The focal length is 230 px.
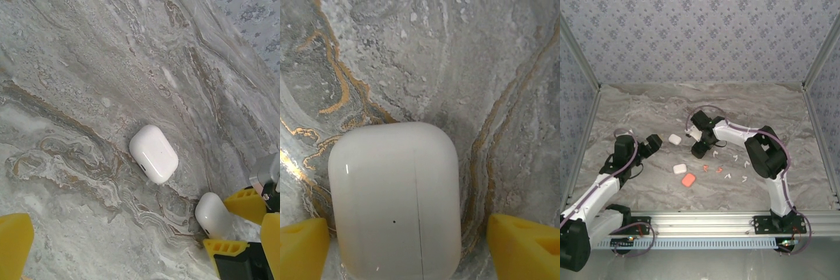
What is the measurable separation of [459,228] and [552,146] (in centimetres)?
4.8

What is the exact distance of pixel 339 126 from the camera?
0.09 metres

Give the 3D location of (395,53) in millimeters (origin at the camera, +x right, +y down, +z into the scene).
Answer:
(-9, -32, 83)

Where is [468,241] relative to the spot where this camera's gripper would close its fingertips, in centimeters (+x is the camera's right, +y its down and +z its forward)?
(2.6, 0.8, 0.4)

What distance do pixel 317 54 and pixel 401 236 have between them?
0.07 m

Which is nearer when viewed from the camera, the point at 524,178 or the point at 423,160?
the point at 423,160

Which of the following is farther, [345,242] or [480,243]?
[480,243]

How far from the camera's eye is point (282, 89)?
83mm

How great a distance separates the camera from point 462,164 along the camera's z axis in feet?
0.30

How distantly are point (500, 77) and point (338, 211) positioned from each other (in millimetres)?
76

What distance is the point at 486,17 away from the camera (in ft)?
0.27

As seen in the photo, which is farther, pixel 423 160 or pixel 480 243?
pixel 480 243

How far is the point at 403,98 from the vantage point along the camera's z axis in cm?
8.6

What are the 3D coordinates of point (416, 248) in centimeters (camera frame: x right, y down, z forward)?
(-0.1, 3.7, 7.7)

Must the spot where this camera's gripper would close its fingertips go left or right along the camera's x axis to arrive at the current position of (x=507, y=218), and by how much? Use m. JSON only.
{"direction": "right", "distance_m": 0.038}

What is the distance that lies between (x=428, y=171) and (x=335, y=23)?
6.2 centimetres

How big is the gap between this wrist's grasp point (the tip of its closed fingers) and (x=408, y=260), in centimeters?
1.7

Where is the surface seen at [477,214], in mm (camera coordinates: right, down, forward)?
(24, 31, 96)

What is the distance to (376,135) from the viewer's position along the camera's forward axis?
0.07 metres

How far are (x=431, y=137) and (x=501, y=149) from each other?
32 mm

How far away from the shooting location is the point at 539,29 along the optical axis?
8.4 centimetres

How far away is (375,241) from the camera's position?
7.6cm

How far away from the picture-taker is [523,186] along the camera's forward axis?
95mm
